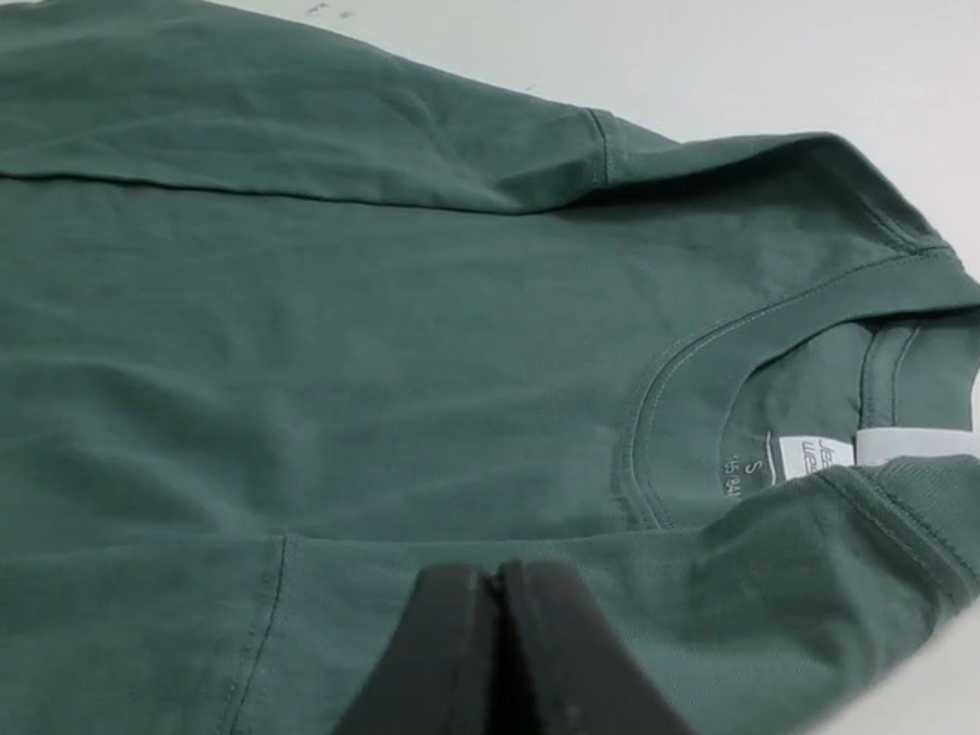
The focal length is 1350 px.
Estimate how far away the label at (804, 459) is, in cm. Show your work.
Actual size ~ 2.1 cm
Edges: (771, 459), (852, 459)
Size in pixels = 852 - 771 = 81 px
Distance = focal length * actual size / size in pixels = 1350 * 2.1 / 81 = 35.0 cm
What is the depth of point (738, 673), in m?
0.29
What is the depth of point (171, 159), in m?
0.50
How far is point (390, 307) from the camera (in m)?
0.42
